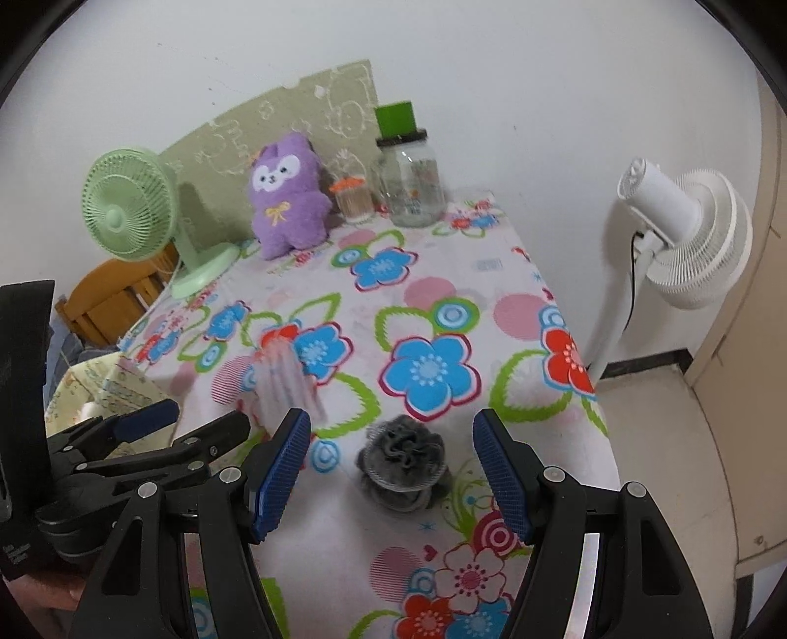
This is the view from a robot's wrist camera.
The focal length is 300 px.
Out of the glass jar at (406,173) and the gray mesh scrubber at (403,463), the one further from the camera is the glass jar.
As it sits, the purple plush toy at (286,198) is sixteen centimetres tall.
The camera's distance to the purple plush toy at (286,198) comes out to forty-two centimetres.
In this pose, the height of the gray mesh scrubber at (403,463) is six centimetres.
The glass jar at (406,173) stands seventeen centimetres high.
